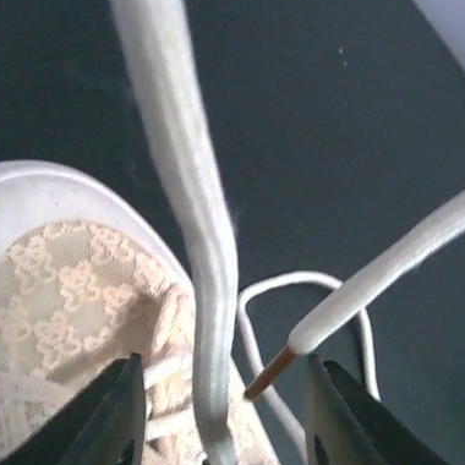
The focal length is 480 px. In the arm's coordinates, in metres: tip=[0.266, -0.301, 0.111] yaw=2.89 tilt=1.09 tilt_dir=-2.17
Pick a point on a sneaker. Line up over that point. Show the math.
Sneaker: at (26, 278)
Spot straight below the gripper: (66, 438)
Error right in the picture ≈ -0.033 m
Error up in the picture ≈ 0.036 m
Picture right, in the arm's axes = (cos(yaw), sin(yaw)) = (cos(2.89), sin(2.89)) = (-0.969, 0.249)
Picture up, in the arm's axes = (-sin(yaw), cos(yaw)) = (-0.249, -0.969)
Move = error right · picture right + error up · picture up = -0.033 · (-0.969, 0.249) + 0.036 · (-0.249, -0.969) = (0.023, -0.043) m
Target = tip + move = (0.266, -0.301) + (0.023, -0.043) = (0.289, -0.344) m
Distance to move = √(0.023² + (-0.043)²) = 0.049 m
Lined up already (within 0.02 m)? 0.049 ≥ 0.02, so no
